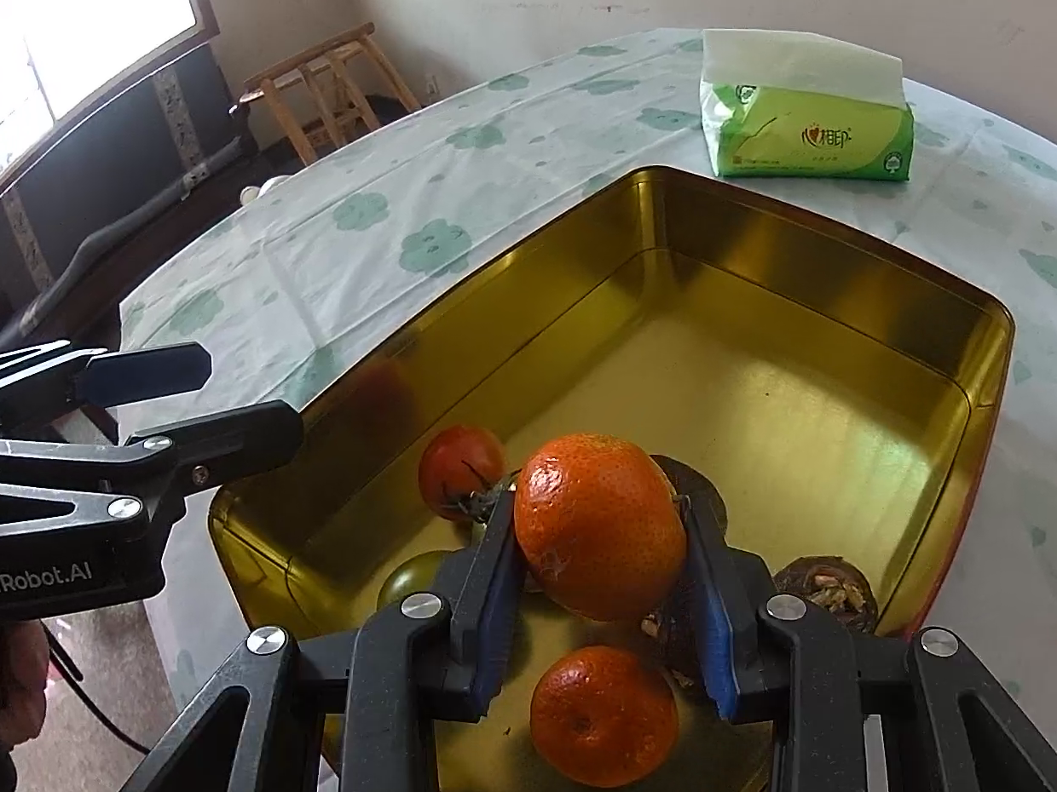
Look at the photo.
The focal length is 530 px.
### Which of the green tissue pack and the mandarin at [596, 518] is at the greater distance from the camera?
the green tissue pack

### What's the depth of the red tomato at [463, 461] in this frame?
approximately 6.4 in

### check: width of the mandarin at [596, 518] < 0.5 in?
no

